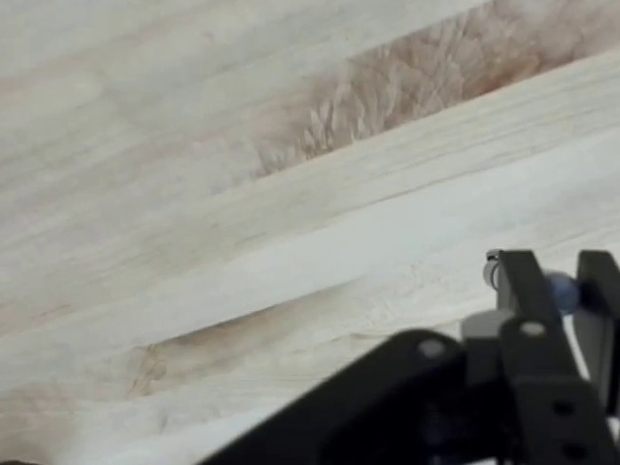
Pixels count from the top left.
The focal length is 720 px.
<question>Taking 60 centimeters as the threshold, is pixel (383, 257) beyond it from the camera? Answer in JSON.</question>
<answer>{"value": false}</answer>
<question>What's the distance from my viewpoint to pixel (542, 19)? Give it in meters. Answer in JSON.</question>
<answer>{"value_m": 0.305}</answer>
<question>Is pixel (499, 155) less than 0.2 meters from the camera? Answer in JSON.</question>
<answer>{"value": false}</answer>
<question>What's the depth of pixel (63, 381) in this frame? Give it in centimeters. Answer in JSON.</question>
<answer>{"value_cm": 51.6}</answer>
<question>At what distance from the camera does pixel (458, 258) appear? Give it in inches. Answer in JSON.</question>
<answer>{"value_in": 15.9}</answer>
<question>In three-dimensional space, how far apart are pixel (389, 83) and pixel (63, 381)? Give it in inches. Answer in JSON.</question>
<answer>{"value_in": 12.4}</answer>
